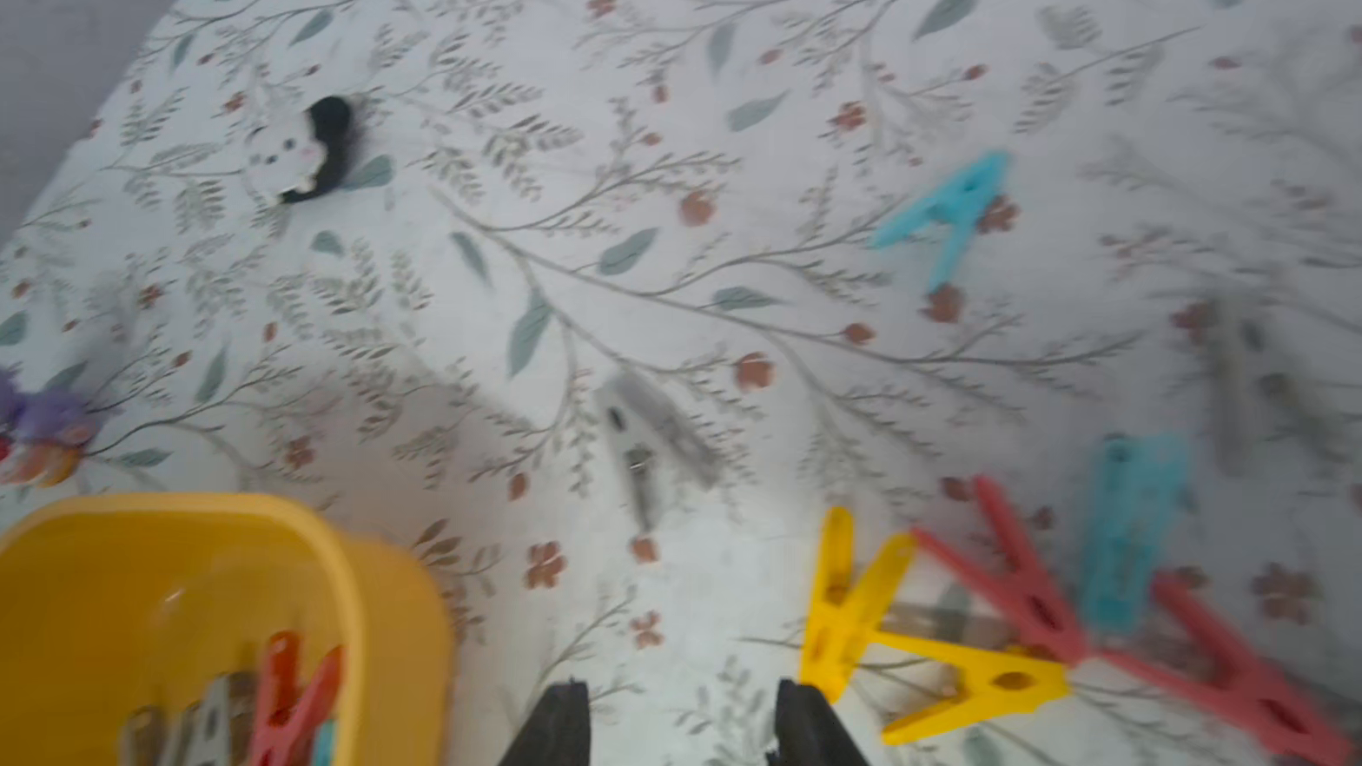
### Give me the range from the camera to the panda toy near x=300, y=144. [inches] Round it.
Around 11 in

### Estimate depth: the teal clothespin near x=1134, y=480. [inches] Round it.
Around 7 in

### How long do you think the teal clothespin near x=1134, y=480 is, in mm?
Around 61 mm

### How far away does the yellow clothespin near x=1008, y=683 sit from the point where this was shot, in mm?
Around 174 mm

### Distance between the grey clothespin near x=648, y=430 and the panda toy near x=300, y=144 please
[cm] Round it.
Around 22 cm

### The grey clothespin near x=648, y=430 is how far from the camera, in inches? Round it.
Around 9 in

